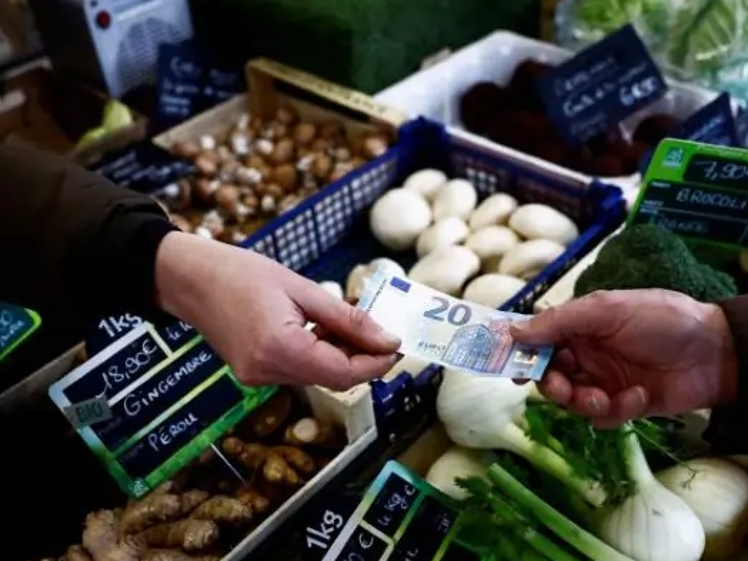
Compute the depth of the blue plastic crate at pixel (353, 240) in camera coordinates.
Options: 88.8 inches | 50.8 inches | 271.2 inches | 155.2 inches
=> 50.8 inches
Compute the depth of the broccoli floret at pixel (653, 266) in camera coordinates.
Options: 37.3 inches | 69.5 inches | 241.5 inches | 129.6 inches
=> 37.3 inches
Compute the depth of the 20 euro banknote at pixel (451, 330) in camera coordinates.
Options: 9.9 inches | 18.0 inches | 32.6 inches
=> 32.6 inches
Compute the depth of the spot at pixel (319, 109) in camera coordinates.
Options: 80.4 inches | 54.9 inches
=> 54.9 inches
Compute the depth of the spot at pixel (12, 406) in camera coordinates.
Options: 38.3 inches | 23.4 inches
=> 38.3 inches
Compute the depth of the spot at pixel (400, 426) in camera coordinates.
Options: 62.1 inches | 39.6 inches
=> 39.6 inches
